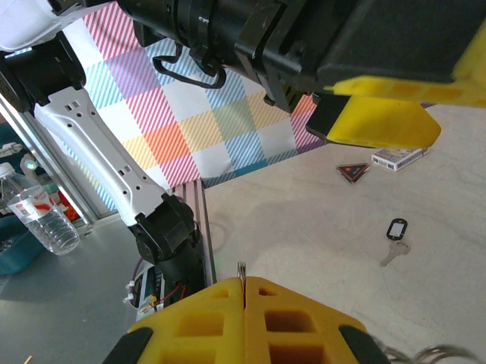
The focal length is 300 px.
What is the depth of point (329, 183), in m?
0.599
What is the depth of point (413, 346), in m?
0.318
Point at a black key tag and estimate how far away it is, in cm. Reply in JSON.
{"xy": [396, 233], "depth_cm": 44.7}
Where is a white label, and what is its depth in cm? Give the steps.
Location: (31, 208)
Edge pixels: (26, 198), (39, 219)
Span in the image = √((39 - 26)² + (219 - 198)²) = 25 px
Real span ≈ 4.9 cm
Distance from the camera = focal length × real span / span in the image = 300 × 4.9 / 25 = 58.8 cm
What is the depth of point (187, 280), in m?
0.472
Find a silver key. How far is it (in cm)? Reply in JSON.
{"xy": [399, 248], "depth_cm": 42.4}
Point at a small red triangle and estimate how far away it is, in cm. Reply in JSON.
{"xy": [351, 172], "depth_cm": 59.5}
